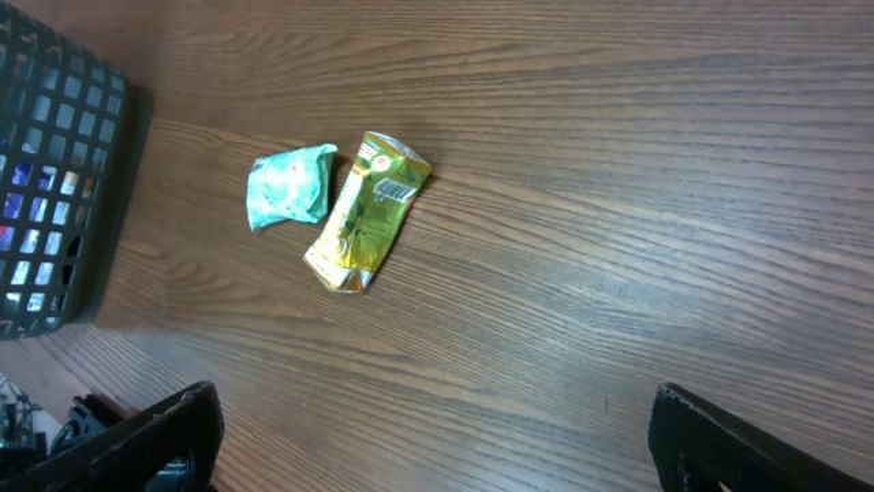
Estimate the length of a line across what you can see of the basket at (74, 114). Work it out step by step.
Physical size ≈ 34.4 cm
Edge pixels: (75, 44), (75, 320)
Size in pixels = 320 − 44 = 276 px
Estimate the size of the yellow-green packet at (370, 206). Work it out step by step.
Physical size ≈ 13.5 cm
Edge pixels: (330, 289), (402, 143)
Size in pixels = √((402 − 330)² + (289 − 143)²) = 163 px
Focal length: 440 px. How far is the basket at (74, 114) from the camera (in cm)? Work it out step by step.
Distance from the camera = focal length × physical size ÷ size in pixels = 440 × 34.4 ÷ 276 = 54.8 cm
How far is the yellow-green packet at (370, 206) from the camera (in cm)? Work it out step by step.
Distance from the camera = focal length × physical size ÷ size in pixels = 440 × 13.5 ÷ 163 = 36.4 cm
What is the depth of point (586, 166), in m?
0.342
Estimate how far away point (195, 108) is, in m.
0.560
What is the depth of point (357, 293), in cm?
41.4
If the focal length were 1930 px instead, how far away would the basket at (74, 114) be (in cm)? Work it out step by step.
Distance from the camera = focal length × physical size ÷ size in pixels = 1930 × 34.4 ÷ 276 = 240.6 cm
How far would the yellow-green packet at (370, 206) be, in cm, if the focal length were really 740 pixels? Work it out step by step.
Distance from the camera = focal length × physical size ÷ size in pixels = 740 × 13.5 ÷ 163 = 61.3 cm
